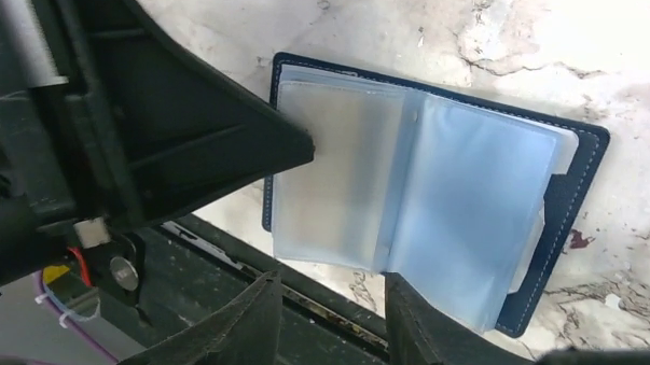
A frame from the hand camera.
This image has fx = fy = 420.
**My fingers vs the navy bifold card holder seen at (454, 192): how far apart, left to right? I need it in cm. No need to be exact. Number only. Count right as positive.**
5

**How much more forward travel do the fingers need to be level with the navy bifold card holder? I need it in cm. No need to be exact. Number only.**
5

